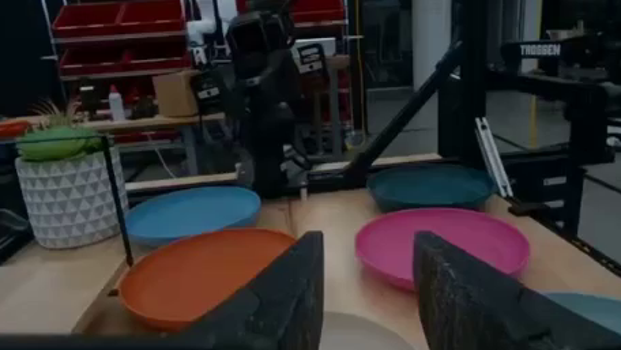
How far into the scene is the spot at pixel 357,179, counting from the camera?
~79.6 cm.

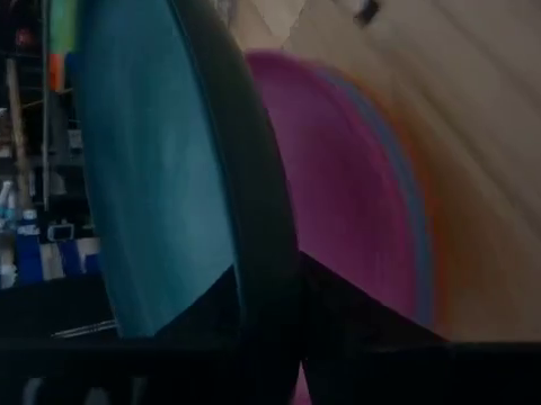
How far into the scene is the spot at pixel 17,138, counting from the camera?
~325.7 cm.

